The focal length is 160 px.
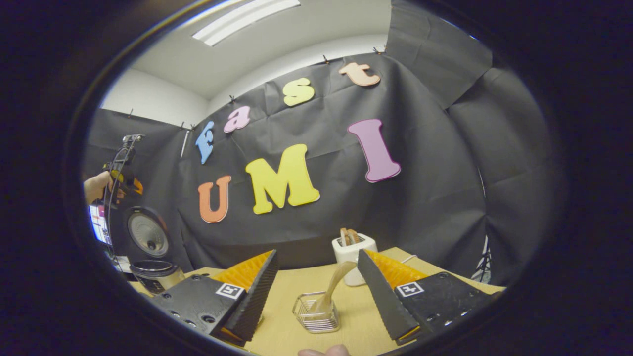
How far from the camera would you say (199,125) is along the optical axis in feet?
3.602

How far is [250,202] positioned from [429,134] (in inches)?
37.31

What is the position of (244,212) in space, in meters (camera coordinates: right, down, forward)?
(-0.366, 0.117, 0.796)

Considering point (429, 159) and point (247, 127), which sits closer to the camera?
point (429, 159)

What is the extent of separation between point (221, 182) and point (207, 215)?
0.258 metres

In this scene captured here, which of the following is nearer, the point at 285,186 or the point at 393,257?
the point at 393,257

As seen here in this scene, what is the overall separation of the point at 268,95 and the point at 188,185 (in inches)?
37.47

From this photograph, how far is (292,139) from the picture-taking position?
768 mm

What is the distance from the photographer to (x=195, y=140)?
106.3cm

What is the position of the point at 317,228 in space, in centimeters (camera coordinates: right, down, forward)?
(1.6, 17.2, 68.1)

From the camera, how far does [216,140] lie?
0.970 metres

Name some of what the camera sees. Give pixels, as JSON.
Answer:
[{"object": "table", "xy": [291, 302]}]

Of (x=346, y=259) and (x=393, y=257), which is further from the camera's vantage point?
(x=393, y=257)

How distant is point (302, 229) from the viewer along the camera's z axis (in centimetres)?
69.7

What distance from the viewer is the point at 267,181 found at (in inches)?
30.44

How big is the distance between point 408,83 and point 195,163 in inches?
61.09

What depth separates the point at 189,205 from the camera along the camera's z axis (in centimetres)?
92.3

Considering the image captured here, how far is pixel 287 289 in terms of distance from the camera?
0.493m
